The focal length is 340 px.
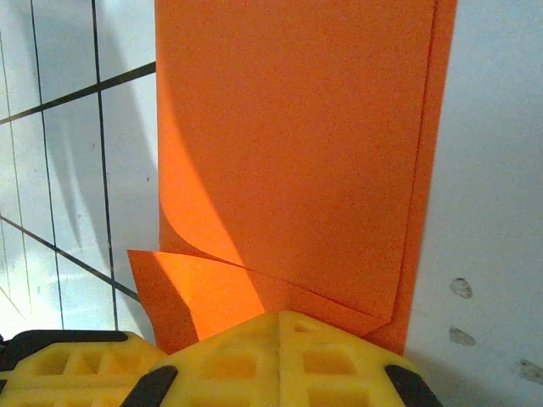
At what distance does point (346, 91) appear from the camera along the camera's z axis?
0.075m

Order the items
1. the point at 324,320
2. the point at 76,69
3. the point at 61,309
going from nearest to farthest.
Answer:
1. the point at 324,320
2. the point at 76,69
3. the point at 61,309

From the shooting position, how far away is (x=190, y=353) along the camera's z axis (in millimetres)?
69

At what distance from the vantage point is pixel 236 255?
4.12 inches

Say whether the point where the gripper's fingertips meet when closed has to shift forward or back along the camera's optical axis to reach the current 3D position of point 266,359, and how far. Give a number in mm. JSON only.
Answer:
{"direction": "back", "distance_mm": 27}

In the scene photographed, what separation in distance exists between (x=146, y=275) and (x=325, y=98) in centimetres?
10.0

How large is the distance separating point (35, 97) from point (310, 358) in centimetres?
26.6

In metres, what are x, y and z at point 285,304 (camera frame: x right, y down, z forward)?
(0.004, 0.027, 0.093)

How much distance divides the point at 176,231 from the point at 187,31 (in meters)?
0.070

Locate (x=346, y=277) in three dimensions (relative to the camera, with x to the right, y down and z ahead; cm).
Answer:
(1.8, 1.7, 8.0)

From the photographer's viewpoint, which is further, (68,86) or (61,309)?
(61,309)

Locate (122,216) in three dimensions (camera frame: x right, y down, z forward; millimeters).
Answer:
(-71, 5, 160)

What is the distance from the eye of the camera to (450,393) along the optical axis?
0.067 m

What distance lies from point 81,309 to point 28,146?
14.2 cm

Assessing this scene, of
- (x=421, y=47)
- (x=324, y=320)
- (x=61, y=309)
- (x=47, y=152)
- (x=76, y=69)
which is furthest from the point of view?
(x=61, y=309)

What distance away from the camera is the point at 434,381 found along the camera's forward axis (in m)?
0.069

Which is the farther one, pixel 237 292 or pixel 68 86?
pixel 68 86

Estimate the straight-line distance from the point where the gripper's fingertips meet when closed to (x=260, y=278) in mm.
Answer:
15

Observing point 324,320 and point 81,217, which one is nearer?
point 324,320

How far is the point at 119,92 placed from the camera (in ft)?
0.488

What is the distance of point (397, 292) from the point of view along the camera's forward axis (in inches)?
2.84

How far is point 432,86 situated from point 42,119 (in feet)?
0.840

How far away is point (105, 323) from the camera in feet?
0.627

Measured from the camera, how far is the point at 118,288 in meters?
0.173

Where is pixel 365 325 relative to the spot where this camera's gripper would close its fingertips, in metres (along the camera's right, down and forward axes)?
(0.020, -0.007, -0.015)

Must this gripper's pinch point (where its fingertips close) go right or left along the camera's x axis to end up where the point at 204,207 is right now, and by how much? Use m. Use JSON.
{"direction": "left", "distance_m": 0.024}

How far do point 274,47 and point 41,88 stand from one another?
0.212 m
